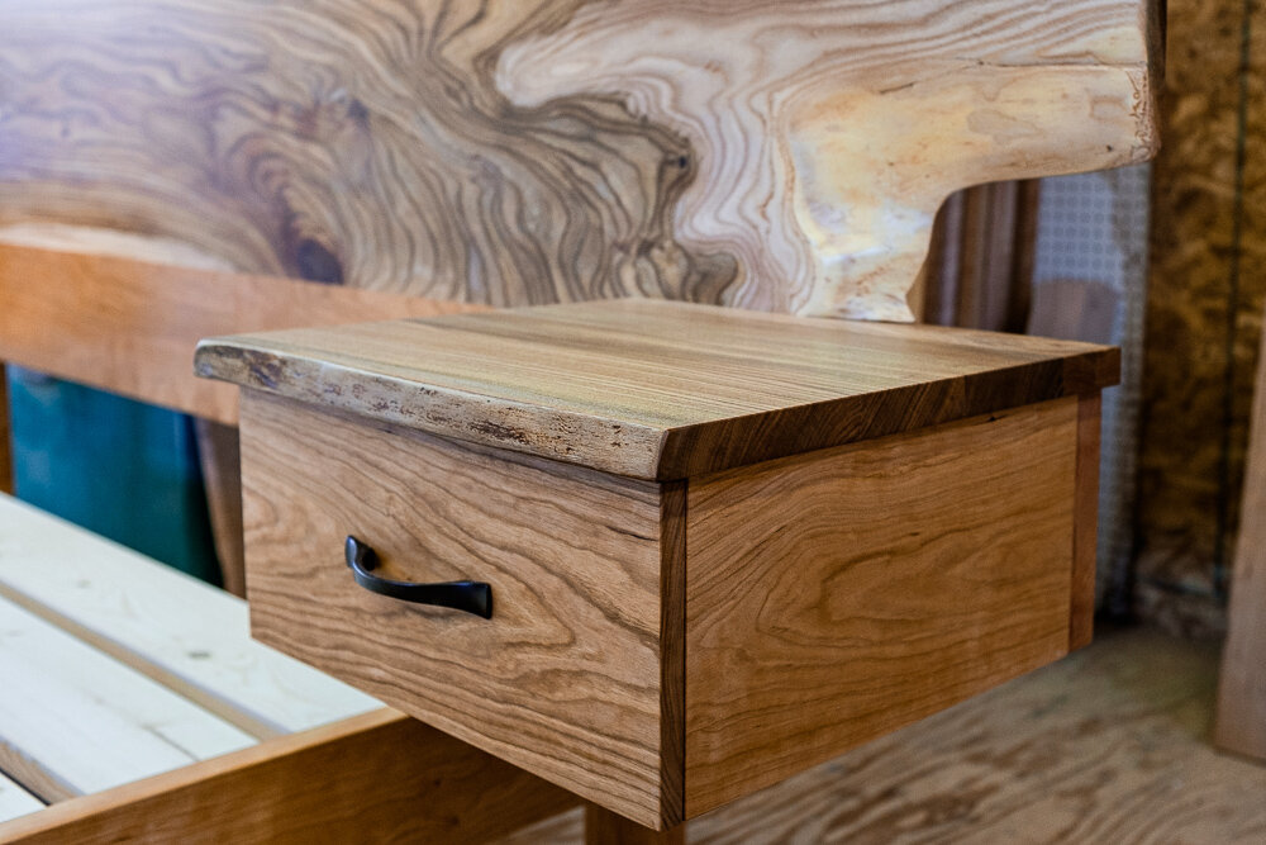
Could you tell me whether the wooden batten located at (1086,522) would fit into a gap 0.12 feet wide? Yes
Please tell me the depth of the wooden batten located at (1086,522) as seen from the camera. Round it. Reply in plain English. From where the picture was taken, the wooden batten located at (1086,522) is about 5 feet away.
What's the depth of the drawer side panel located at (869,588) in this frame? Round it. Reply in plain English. The camera is separated from the drawer side panel located at (869,588) by 4 feet.
